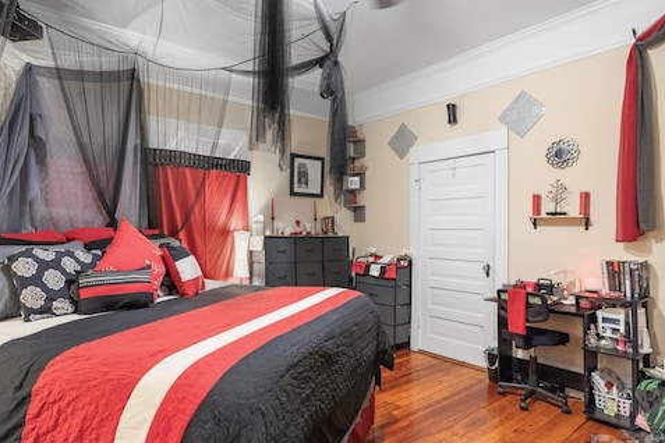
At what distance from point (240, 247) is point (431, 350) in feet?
7.27

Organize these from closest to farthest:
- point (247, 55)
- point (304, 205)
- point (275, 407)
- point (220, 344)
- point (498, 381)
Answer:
1. point (275, 407)
2. point (220, 344)
3. point (247, 55)
4. point (498, 381)
5. point (304, 205)

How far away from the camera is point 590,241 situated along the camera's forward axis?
3.17m

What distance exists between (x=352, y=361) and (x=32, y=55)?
2.33 metres

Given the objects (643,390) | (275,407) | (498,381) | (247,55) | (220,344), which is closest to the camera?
(275,407)

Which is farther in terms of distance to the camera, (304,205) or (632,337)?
(304,205)

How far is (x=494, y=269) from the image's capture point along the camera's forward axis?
3.69m

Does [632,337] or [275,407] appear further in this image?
[632,337]

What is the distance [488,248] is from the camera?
374cm

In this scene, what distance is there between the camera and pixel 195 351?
1.25m

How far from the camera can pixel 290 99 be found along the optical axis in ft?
5.93

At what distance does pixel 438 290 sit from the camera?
4.11 meters

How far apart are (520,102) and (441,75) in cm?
85

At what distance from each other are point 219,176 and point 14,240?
65.0 inches

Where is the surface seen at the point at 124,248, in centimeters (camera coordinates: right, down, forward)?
(-121, 16, 217)

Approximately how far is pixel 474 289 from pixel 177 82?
10.2 ft

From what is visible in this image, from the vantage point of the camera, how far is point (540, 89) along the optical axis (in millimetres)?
3456

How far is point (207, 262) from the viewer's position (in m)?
3.15

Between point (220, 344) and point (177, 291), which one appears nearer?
point (220, 344)

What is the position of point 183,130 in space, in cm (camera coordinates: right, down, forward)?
(-109, -66, 275)

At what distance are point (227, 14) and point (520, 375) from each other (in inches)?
135

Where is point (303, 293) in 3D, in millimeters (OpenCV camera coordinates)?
(-182, 421, 2309)

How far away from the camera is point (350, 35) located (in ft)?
10.7
